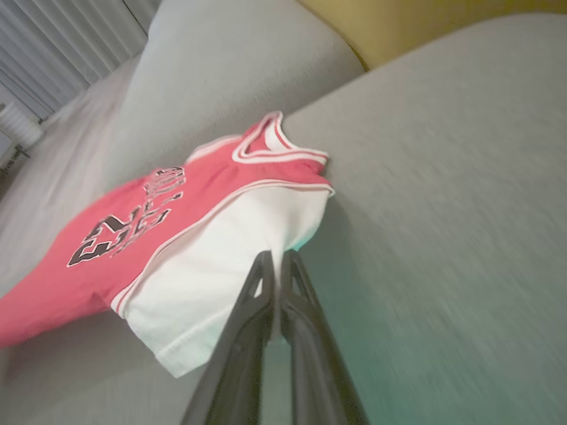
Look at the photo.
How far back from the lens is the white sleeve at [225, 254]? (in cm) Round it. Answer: I'd say 15 centimeters.
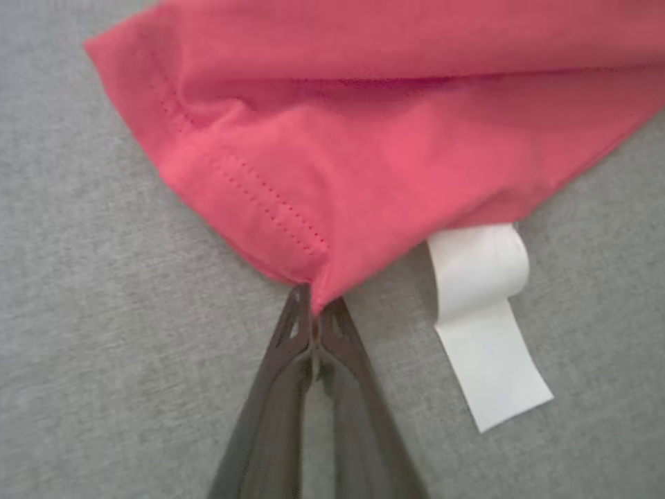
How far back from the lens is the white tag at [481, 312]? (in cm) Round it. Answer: I'd say 11 centimeters.
